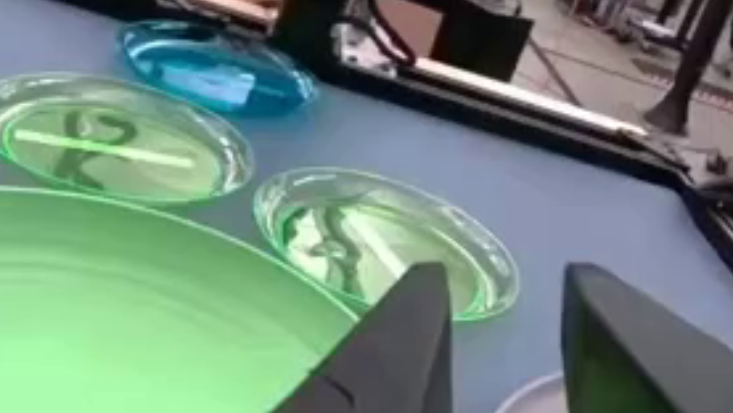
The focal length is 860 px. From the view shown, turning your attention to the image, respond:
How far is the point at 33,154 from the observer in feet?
1.559

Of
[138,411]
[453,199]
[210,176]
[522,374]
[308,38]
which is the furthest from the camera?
[308,38]

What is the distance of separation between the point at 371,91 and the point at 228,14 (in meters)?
0.156

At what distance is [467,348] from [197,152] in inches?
8.39

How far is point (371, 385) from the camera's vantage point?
0.243 ft

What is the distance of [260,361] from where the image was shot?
0.375 meters

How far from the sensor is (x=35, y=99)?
531mm

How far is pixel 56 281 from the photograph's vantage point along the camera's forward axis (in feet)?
1.244

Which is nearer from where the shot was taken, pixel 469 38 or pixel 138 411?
pixel 138 411

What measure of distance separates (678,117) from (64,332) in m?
4.266

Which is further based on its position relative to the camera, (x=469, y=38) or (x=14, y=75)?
(x=469, y=38)

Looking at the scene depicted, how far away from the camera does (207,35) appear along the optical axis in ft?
2.306

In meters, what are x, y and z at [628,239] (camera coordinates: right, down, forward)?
(0.205, 0.026, 0.664)

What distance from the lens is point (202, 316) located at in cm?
39.0

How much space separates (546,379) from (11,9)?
510mm

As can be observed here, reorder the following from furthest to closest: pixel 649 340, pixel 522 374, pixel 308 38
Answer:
pixel 308 38
pixel 522 374
pixel 649 340

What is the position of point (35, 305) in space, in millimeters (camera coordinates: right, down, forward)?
(-135, 40, 362)

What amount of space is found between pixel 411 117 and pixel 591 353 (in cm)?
67.6

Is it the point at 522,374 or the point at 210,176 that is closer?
the point at 522,374

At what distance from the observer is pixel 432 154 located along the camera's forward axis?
692 millimetres

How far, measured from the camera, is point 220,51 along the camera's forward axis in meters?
0.678

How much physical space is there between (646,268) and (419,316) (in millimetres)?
576

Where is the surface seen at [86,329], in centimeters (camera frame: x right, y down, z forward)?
(-11.4, 5.0, 36.0)
